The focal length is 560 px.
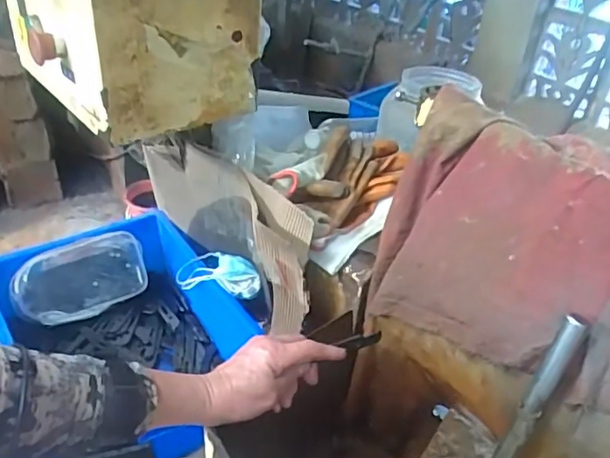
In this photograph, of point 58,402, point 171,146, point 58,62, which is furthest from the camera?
point 171,146

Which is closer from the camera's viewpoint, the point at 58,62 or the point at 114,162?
the point at 58,62

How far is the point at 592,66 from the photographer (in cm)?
255.5

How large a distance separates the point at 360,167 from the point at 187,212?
0.969 feet

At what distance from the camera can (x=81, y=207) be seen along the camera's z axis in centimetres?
230.2

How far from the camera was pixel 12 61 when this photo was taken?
2.045 metres

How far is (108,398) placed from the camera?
434 millimetres

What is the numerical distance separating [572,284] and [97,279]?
0.707 metres

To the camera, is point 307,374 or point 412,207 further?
point 412,207

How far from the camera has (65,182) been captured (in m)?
2.249

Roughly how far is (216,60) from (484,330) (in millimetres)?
411

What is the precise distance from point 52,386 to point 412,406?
443mm

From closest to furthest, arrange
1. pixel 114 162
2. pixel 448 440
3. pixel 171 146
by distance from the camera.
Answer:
pixel 448 440 → pixel 171 146 → pixel 114 162

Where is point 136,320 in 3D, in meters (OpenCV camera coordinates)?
(-0.274, 0.148, 0.923)

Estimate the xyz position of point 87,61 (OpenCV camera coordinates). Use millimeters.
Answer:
(-229, -176, 595)

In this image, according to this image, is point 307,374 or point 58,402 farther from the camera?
point 307,374

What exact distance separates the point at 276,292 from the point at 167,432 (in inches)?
8.36

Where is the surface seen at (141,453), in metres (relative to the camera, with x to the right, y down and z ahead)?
(-0.126, 0.173, 0.438)

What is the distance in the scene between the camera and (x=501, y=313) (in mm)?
525

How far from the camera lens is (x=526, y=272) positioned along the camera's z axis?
1.711 feet

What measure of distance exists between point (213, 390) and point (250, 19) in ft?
1.342

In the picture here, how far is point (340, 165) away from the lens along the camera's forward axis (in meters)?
0.794

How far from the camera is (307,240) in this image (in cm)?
68.7
